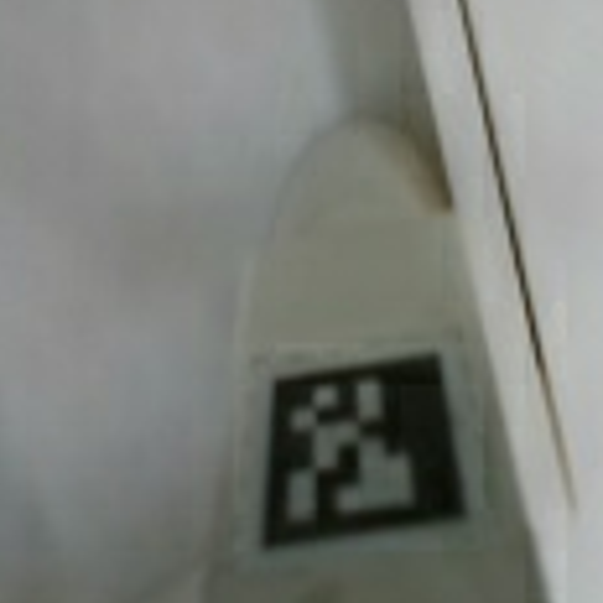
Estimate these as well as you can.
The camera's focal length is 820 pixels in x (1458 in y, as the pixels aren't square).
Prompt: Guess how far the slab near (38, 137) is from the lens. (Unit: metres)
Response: 0.148 metres

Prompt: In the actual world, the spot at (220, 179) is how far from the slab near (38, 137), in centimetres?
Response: 3.2 centimetres

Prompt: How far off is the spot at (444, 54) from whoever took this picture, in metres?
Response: 0.114 metres

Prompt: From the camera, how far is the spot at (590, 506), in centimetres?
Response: 12.8 centimetres

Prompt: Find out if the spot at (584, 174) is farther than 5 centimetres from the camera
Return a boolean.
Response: true

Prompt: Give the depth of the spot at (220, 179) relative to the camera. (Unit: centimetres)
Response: 14.8 centimetres

